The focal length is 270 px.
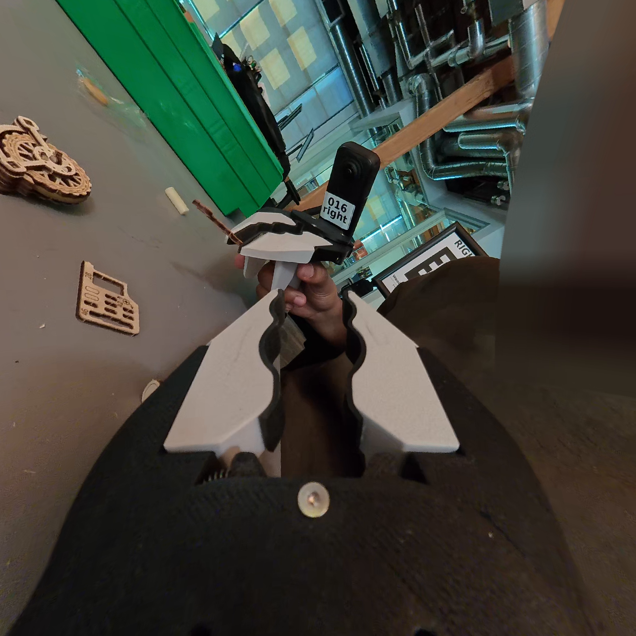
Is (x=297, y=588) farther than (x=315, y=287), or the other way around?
(x=315, y=287)

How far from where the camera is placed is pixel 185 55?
292 mm

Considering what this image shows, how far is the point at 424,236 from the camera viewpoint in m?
4.351

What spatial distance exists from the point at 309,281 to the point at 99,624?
0.238 meters

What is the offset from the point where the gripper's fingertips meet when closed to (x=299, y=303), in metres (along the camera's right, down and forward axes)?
(-0.020, -0.001, 0.132)

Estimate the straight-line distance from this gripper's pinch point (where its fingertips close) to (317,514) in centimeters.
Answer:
11.2

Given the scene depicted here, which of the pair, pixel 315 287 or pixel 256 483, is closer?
pixel 256 483

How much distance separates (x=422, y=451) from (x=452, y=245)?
878mm

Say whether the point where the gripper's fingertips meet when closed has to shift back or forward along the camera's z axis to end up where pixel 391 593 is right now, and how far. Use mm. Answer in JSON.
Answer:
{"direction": "back", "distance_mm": 113}

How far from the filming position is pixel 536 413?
19.0 cm

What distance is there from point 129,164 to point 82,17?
0.656 feet

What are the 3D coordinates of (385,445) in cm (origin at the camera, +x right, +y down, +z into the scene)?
(1.7, 3.2, 6.7)

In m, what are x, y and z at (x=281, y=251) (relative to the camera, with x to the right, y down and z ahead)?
(-0.027, -0.049, 0.198)

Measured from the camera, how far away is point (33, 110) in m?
0.166

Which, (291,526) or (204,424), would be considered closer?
(291,526)

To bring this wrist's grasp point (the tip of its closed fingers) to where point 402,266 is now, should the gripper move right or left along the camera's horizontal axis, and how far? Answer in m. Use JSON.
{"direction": "right", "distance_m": 0.266}

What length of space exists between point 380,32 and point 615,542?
5615 mm

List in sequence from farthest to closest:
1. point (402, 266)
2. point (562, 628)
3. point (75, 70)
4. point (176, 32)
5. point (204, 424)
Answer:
point (402, 266)
point (176, 32)
point (75, 70)
point (204, 424)
point (562, 628)

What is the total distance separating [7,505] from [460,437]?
12.8cm

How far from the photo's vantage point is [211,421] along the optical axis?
6.9 centimetres

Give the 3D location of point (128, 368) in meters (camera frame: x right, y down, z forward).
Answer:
(-0.094, 0.025, 0.132)

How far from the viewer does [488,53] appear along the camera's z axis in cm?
228.4

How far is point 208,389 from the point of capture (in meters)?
0.077

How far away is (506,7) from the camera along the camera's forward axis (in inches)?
71.42

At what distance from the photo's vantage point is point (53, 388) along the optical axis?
0.101 metres

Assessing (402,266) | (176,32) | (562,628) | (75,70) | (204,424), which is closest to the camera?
(562,628)

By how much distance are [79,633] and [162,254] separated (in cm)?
21.3
